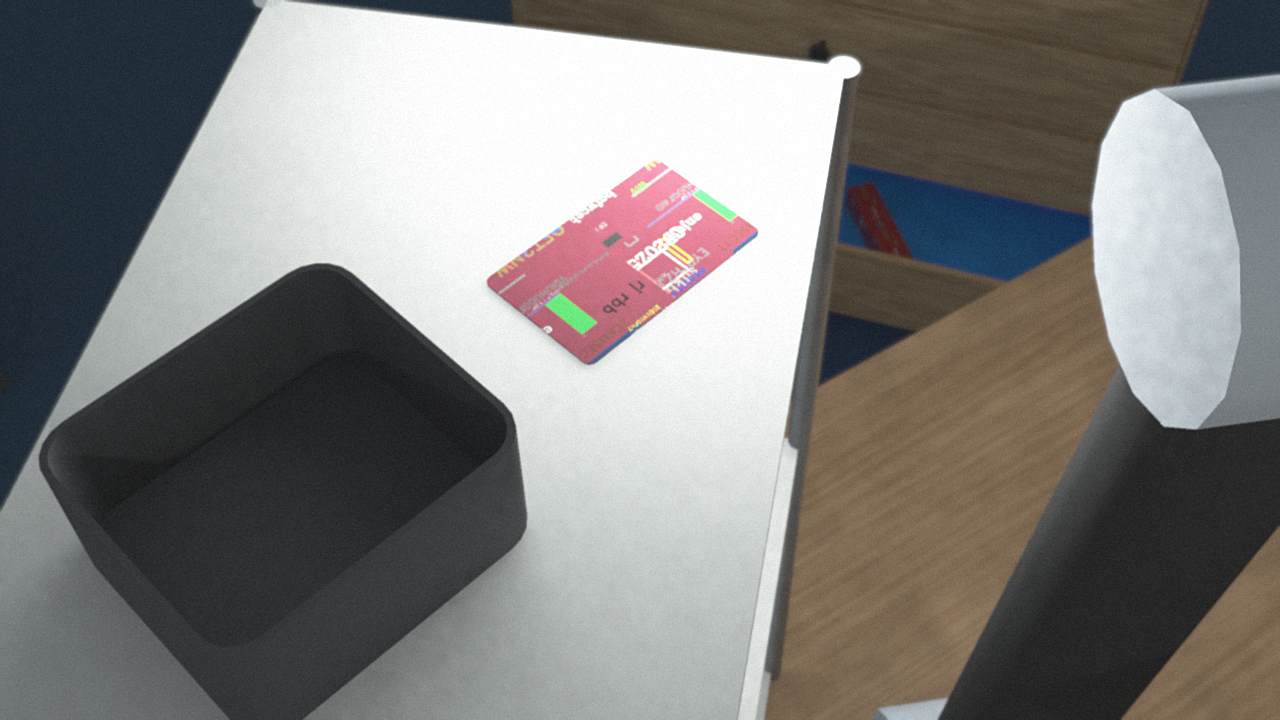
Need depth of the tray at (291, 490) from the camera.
~49.0 centimeters
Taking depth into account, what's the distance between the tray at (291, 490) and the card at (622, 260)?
~14.2 centimeters
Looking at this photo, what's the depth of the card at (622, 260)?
~55.0 centimeters
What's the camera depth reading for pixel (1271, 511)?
~48.7 centimeters
